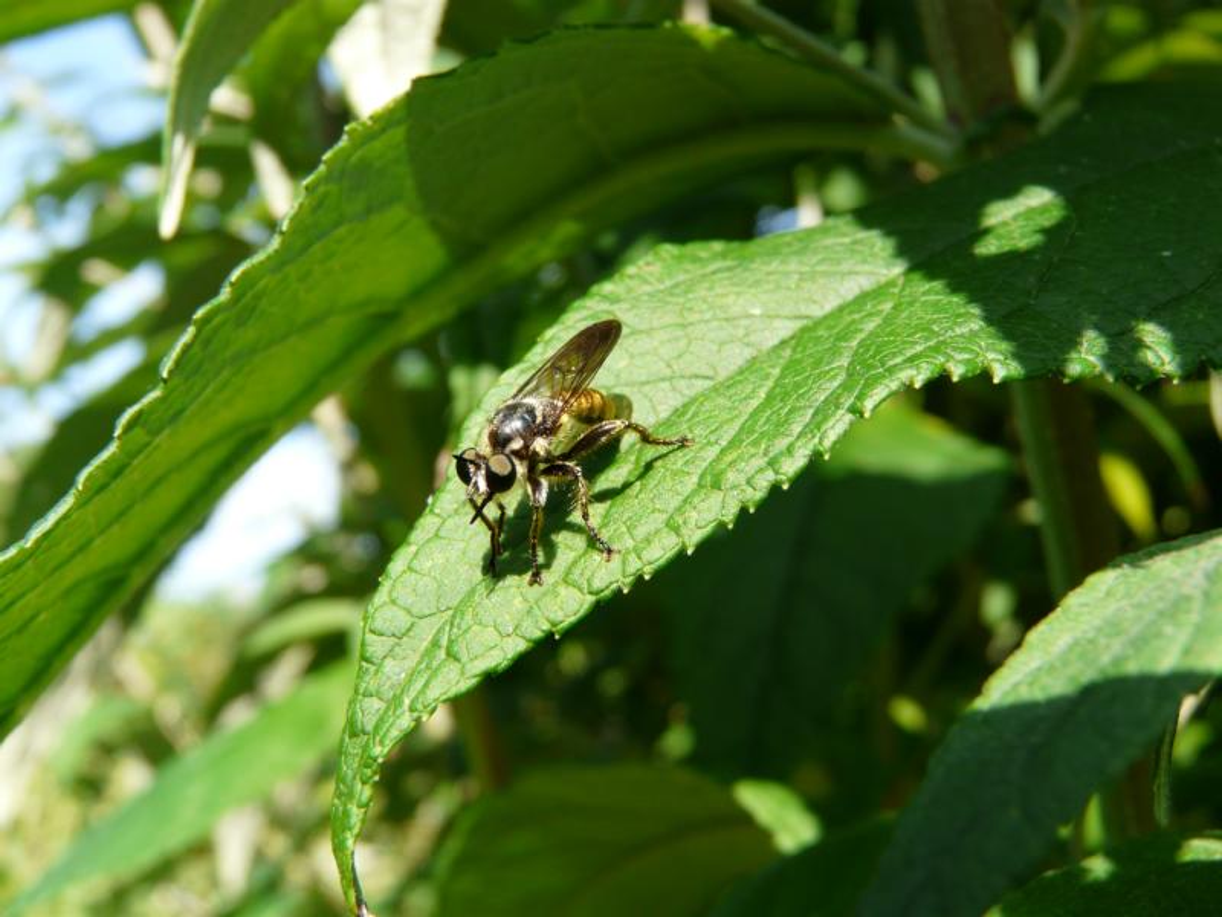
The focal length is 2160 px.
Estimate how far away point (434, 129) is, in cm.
13.6
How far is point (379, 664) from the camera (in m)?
0.120
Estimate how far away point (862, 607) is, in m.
0.182
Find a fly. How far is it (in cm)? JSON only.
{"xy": [543, 434], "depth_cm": 15.6}
